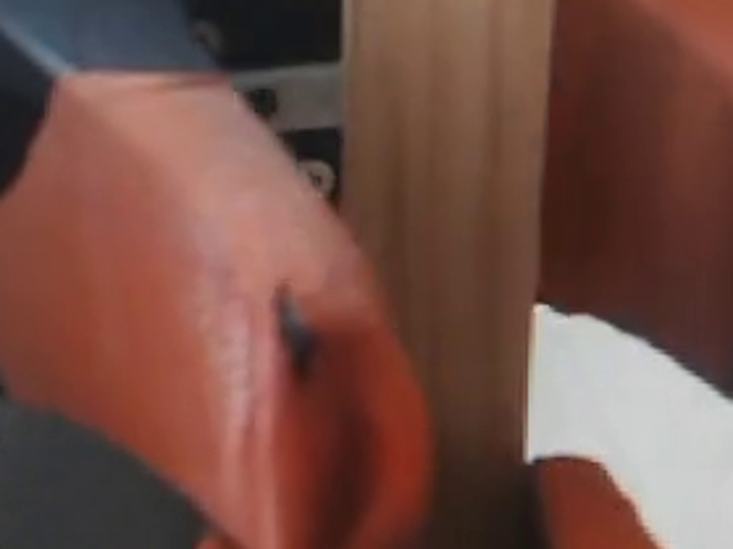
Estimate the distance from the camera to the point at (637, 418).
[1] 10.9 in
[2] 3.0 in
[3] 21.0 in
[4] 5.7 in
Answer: [3]
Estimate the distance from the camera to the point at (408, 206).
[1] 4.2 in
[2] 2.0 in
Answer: [1]
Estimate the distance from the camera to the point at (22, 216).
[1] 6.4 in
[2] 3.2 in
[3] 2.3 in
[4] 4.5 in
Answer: [4]
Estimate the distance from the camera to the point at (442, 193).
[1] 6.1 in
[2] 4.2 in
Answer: [2]
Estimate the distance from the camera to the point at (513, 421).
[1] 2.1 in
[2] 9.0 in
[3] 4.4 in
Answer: [3]
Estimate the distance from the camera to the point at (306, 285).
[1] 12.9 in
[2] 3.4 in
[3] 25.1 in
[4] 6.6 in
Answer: [2]
